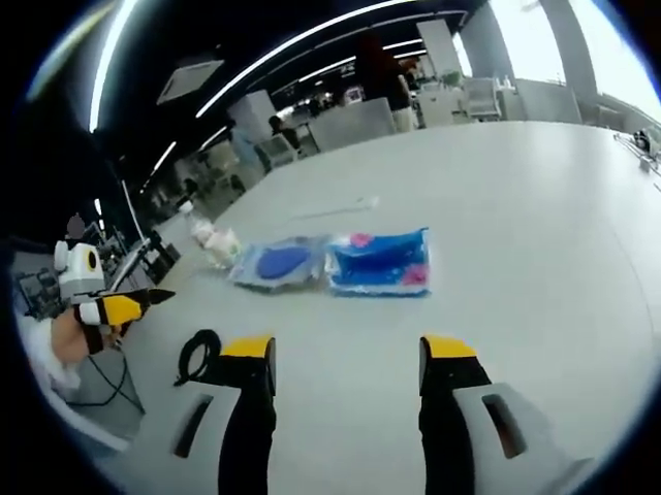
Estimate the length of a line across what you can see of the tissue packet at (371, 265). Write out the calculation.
Physical size ≈ 13.6 cm
Edges: (324, 268), (427, 262)
Size in the image = sqrt((427 - 324)^2 + (268 - 262)^2) = 103 px
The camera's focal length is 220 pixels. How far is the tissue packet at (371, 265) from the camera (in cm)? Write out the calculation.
Distance = focal length * physical size / size in the image = 220 * 13.6 / 103 = 29.0 cm
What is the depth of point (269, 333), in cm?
26.7
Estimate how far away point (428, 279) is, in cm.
24.4
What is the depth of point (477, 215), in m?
0.296
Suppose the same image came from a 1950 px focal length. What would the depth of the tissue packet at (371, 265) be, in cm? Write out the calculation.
Distance = focal length * physical size / size in the image = 1950 * 13.6 / 103 = 257.5 cm
